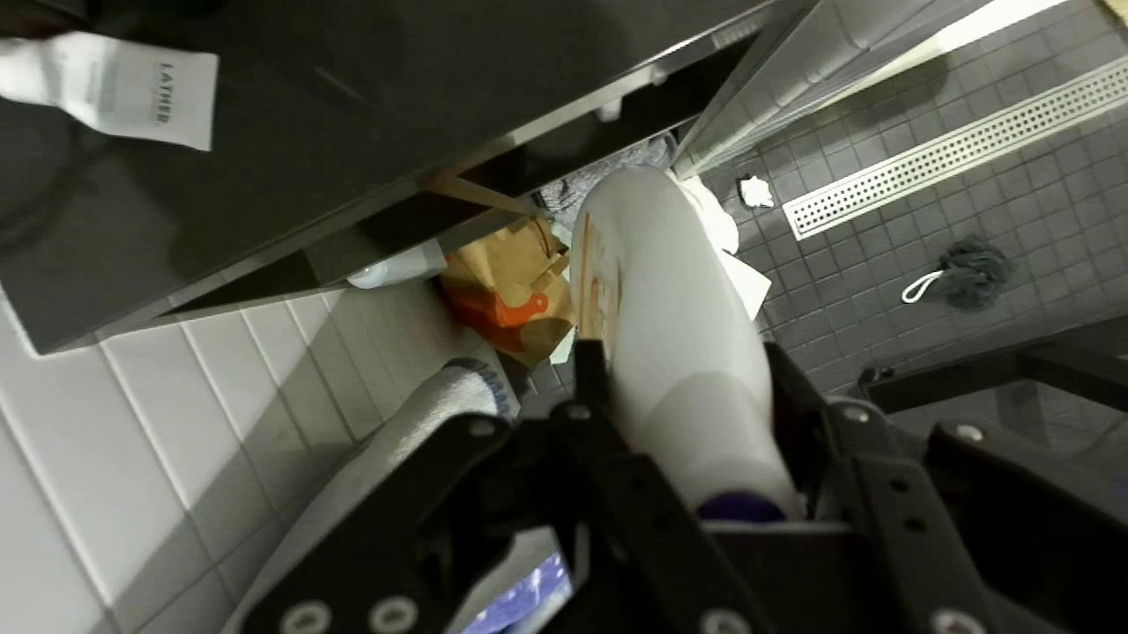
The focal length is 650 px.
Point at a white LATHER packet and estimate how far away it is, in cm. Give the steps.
Position in the image: (153, 93)
Opposite edges: (99, 132), (115, 38)
Span in the image = sqrt((115 - 99)^2 + (132 - 38)^2) = 95 px
Real span: about 4.7 cm
Distance = focal length * real span / span in the image = 650 * 4.7 / 95 = 32.2 cm
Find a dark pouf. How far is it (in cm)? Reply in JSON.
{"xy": [974, 274], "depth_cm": 119.2}
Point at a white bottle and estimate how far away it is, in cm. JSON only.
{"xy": [682, 290], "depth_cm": 15.7}
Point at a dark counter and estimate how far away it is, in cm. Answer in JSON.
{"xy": [397, 104], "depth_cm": 31.9}
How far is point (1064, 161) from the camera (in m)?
1.164
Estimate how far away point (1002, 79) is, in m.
1.159
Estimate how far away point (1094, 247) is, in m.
1.177
